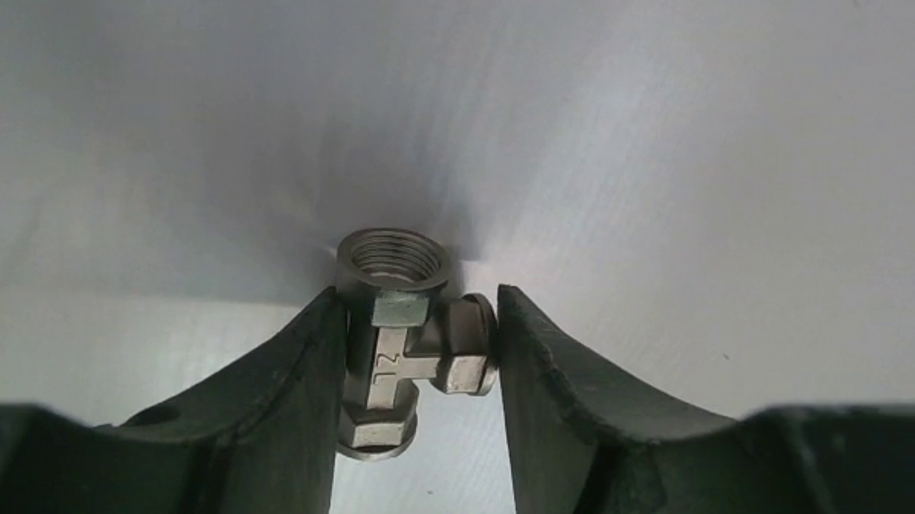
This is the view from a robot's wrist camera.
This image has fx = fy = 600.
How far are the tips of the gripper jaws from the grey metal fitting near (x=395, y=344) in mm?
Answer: 18
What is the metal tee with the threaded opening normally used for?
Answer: Joining pipes together.
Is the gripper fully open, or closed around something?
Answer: Closed around a metal fitting.
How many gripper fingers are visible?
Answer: There are two gripper fingers visible.
